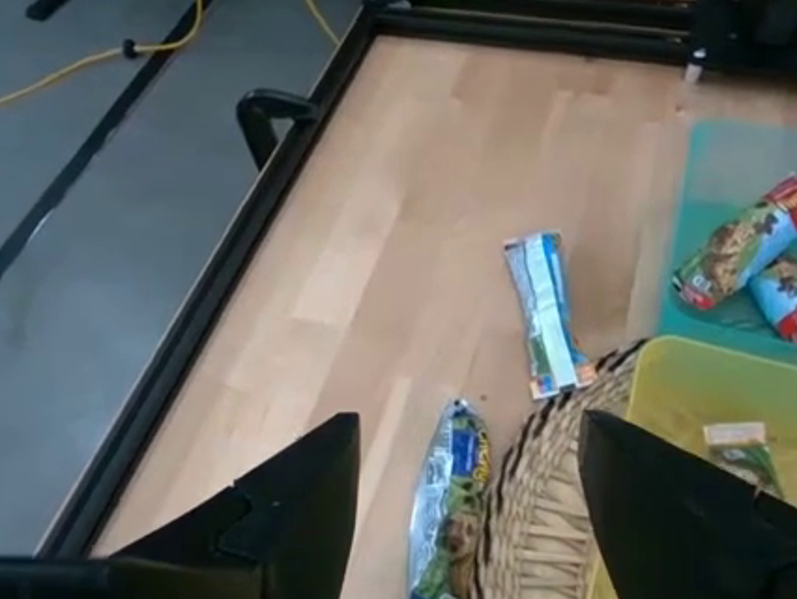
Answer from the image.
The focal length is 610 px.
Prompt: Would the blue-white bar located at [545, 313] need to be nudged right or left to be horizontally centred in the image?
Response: left

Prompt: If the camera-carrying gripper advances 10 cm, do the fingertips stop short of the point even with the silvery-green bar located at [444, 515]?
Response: Yes

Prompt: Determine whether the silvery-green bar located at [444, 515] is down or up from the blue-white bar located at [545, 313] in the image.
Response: down

